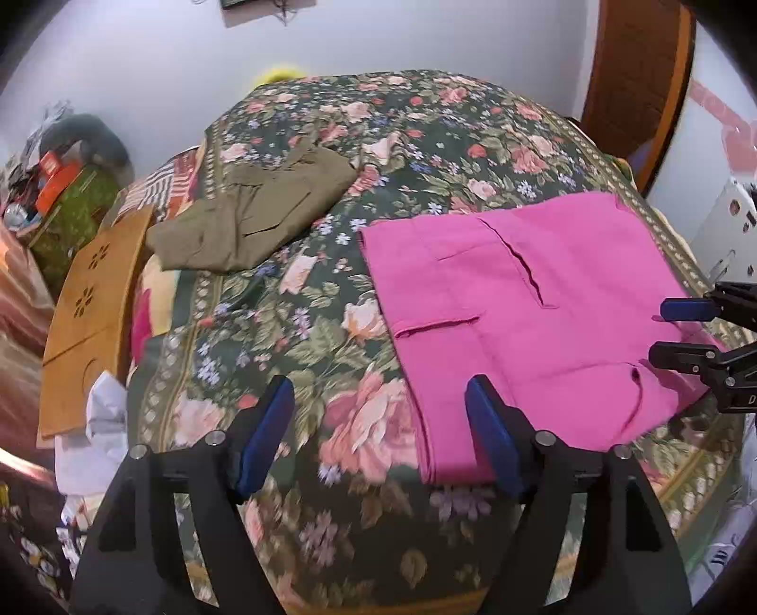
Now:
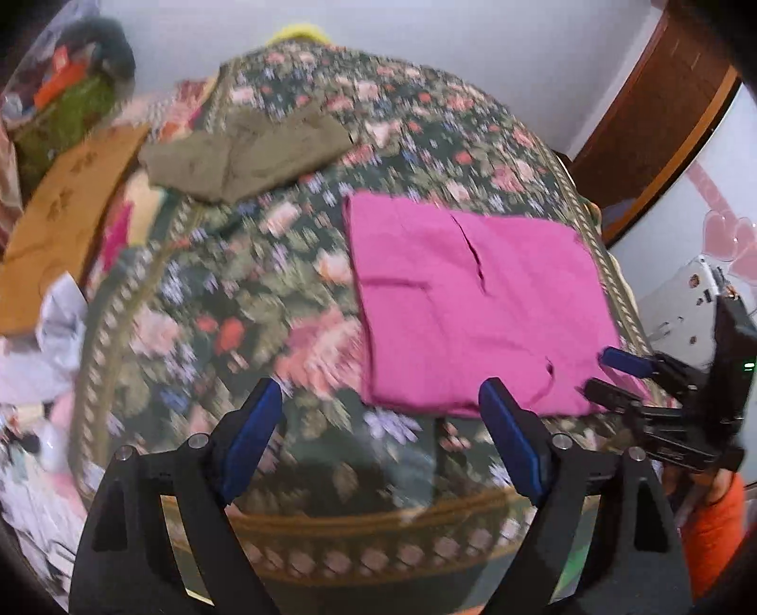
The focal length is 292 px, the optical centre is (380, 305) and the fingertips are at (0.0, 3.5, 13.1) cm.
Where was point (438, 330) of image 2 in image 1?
[498, 372]
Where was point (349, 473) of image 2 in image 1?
[416, 557]
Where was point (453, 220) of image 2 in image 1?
[485, 225]
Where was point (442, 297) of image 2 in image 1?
[493, 327]
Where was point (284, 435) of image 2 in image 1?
[339, 525]
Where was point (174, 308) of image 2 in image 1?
[212, 390]
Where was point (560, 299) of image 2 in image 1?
[622, 280]
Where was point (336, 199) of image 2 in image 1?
[350, 237]
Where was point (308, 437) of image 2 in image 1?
[364, 526]
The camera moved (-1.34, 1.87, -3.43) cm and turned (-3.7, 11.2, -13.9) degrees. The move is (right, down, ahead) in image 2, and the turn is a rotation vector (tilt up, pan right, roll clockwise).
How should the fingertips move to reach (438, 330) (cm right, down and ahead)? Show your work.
In image 1: (498, 372)
Lens distortion: too large to triangulate
Depth ≈ 17.9 cm
Right of the camera = (x - centre x) · depth / focal length = (438 - 380) · 17.9 / 292 = 3.6 cm
Down from the camera = (y - centre y) · depth / focal length = (330 - 305) · 17.9 / 292 = 1.5 cm
Offset = (right, down, depth) - fingertips = (3.6, 1.5, 17.9) - (0.0, 3.5, 13.1) = (3.6, -2.0, 4.8) cm
Between the fingers? no
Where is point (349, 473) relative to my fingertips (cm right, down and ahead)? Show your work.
In image 1: (416, 557)
Lens distortion: too large to triangulate
Depth ≈ 13.1 cm
Right of the camera ≈ -1.6 cm
Down from the camera ≈ 8.6 cm
Offset = (right, down, depth) - fingertips = (-1.6, 8.6, 13.1) - (0.0, 3.5, 13.1) = (-1.6, 5.1, 0.0) cm
Between the fingers? no
